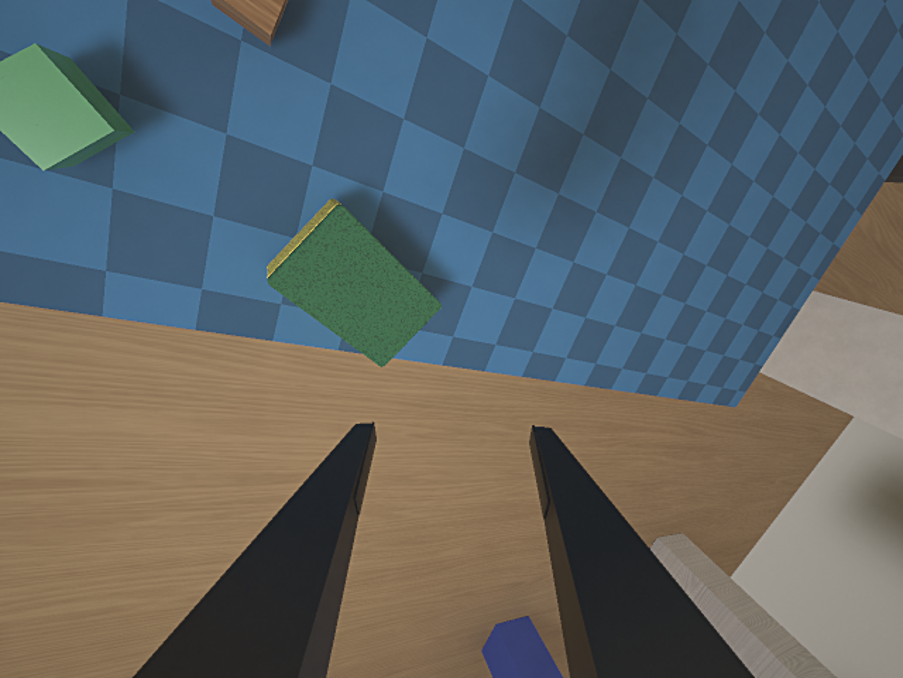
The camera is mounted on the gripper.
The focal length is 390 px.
The block at 55,109 sits 24.1 centimetres from the gripper's fingertips.
Measured against the spot at pixel 47,37 and the sponge at 352,284, the gripper tips sit closer to the sponge at 352,284.
To reach the spot at pixel 476,235, the hand has to go right.
The off-center distance of the spot at pixel 431,134 from the gripper centerline is 2.0 centimetres left.
